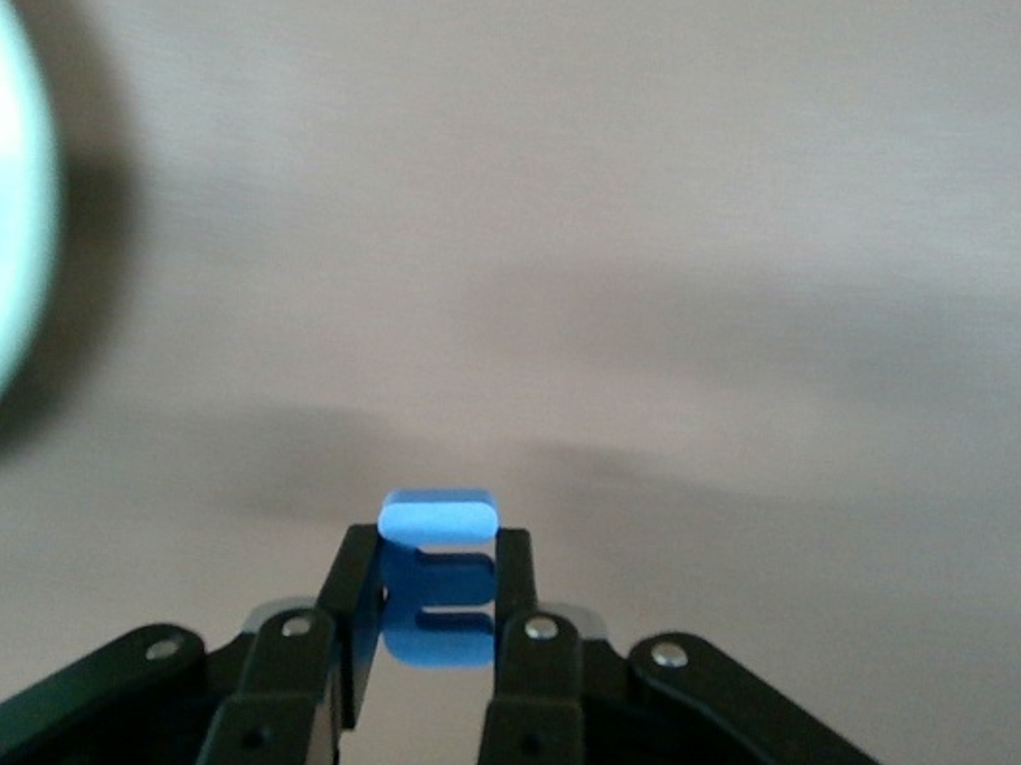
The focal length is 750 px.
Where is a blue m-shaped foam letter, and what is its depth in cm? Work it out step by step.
Pixel: (434, 519)
Opposite edges: (439, 490), (439, 665)
Apparent size = 665 - 490 = 175 px
Real size: about 3.5 cm
Depth = focal length * real size / apparent size = 750 * 3.5 / 175 = 15.0 cm
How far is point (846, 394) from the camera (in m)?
0.22
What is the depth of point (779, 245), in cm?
21.8
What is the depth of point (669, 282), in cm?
22.0
